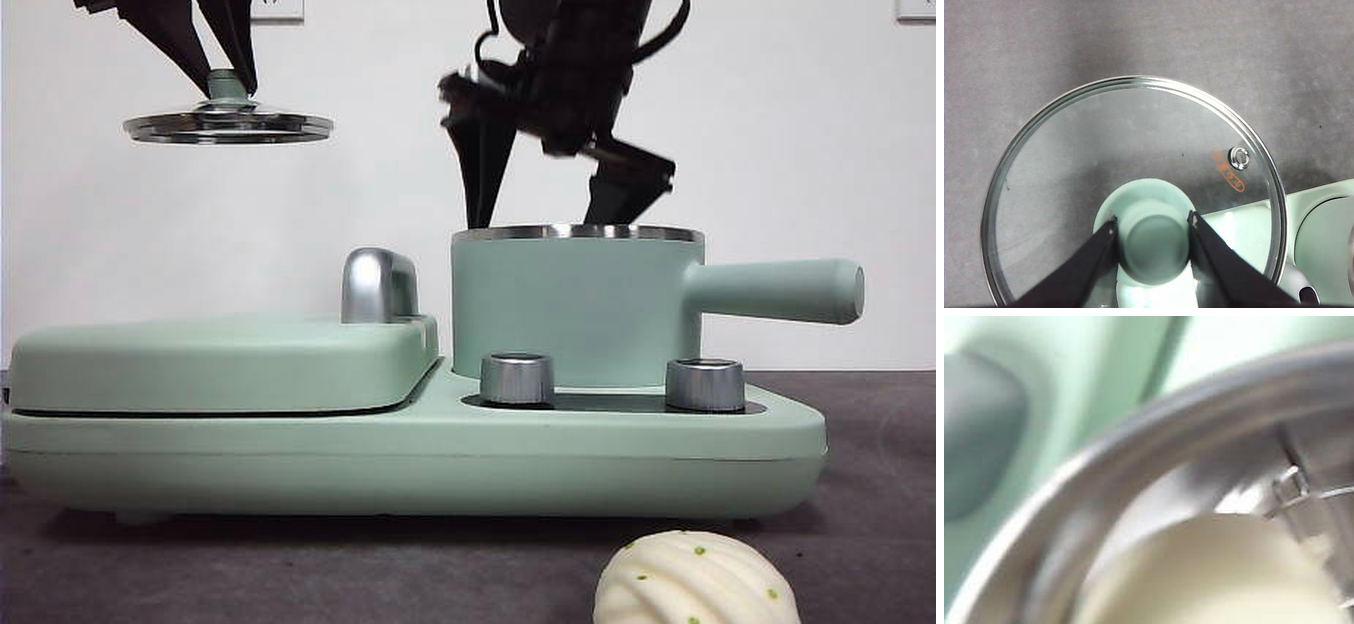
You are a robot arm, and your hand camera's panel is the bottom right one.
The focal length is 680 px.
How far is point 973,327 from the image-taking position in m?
0.157

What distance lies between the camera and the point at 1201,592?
0.122m

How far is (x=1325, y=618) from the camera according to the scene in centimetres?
12.2

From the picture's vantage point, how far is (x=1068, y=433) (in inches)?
6.05

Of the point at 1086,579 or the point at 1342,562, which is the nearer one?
the point at 1086,579

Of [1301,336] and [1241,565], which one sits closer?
[1241,565]

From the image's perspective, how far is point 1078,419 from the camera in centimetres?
15.3

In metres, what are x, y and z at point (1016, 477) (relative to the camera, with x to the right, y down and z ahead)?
(-0.030, 0.002, 0.160)

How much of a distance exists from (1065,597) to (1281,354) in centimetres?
6.7

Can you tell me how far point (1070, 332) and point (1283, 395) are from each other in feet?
0.159

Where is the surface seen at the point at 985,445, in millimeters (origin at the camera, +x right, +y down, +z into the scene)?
(-34, -5, 152)

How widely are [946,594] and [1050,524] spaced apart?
0.050 metres

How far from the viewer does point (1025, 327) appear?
0.153 m

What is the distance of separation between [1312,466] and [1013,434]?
6.9cm

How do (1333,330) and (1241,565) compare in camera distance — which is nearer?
(1241,565)

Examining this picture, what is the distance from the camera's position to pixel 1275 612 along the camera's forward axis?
4.72 inches

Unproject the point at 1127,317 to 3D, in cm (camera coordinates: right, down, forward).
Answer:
(-0.4, -3.2, 15.1)

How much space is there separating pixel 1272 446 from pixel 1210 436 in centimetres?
2.0

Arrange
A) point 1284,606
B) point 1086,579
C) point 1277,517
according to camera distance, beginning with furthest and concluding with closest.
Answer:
point 1277,517
point 1086,579
point 1284,606

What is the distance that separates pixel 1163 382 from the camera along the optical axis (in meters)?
0.171

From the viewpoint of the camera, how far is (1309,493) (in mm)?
168

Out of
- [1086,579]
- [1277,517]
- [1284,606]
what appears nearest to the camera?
[1284,606]
